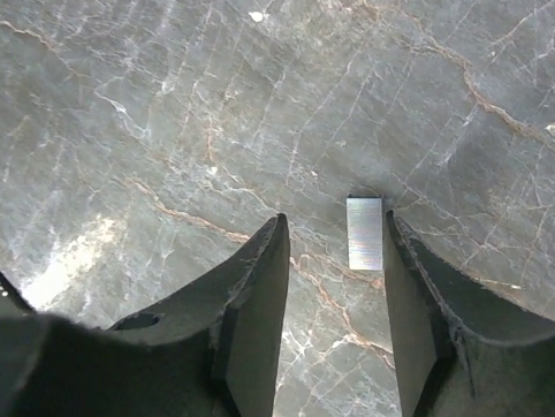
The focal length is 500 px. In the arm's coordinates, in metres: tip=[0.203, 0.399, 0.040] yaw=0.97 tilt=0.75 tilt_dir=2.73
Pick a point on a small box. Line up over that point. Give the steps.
Small box: at (365, 209)
Spot straight below the gripper: (350, 205)
Offset right in the image ≈ 0.006 m
Offset up in the image ≈ -0.001 m
Image right, in the arm's axes = (cos(yaw), sin(yaw)) = (cos(0.97), sin(0.97)) = (0.565, 0.825)
Image up, in the arm's axes = (-sin(yaw), cos(yaw)) = (-0.825, 0.565)
Move = offset right × image right + offset up × image up = 0.006 × (0.565, 0.825) + (-0.001) × (-0.825, 0.565) = (0.004, 0.004) m
Goal = tip + move = (0.203, 0.399) + (0.004, 0.004) = (0.207, 0.403) m
Distance to move = √(0.004² + 0.004²) = 0.006 m
Lined up already (within 0.02 m)? 0.006 < 0.02, so yes
